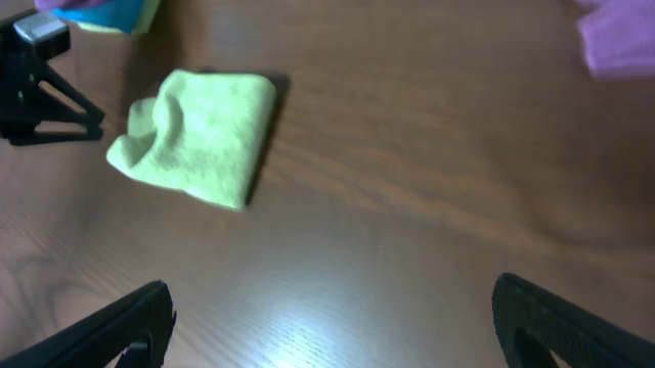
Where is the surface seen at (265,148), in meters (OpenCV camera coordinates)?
(-0.058, -0.034, 0.329)

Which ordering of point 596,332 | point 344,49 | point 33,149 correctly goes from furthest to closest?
point 33,149 > point 344,49 > point 596,332

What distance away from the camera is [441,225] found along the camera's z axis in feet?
0.82

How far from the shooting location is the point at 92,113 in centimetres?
33.4

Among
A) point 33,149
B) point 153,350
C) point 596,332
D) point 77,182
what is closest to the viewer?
point 596,332

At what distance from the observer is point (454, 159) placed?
0.26 meters

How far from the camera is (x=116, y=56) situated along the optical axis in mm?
472

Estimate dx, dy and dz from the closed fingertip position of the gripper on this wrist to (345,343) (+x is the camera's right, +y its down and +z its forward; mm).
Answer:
(16, 90, 161)

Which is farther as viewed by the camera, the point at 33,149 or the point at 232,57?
the point at 33,149

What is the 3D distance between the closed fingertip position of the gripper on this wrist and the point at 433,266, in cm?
17.3

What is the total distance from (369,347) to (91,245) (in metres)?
0.35

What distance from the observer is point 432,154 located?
0.867ft

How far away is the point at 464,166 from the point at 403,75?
0.10 meters

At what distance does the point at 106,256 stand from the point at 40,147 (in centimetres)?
24.7

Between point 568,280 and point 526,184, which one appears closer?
point 568,280

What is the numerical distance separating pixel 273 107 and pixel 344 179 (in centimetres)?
11.1

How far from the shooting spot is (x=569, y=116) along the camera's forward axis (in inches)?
9.13

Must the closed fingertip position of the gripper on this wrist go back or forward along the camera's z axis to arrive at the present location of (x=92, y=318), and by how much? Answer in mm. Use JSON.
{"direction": "back", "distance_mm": 24}

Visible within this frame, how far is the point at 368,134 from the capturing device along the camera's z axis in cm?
29.0

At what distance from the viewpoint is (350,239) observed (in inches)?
10.80

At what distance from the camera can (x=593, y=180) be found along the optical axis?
218mm

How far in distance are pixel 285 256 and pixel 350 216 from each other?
0.227 ft

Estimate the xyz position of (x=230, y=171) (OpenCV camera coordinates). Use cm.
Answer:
(-8.6, -1.1, 30.6)

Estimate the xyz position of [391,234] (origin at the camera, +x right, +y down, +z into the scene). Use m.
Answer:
(0.053, 0.041, 0.262)

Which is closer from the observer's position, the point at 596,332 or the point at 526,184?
the point at 596,332

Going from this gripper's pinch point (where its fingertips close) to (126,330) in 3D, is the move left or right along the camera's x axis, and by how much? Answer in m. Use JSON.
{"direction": "left", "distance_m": 0.045}

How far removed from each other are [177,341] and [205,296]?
51 mm
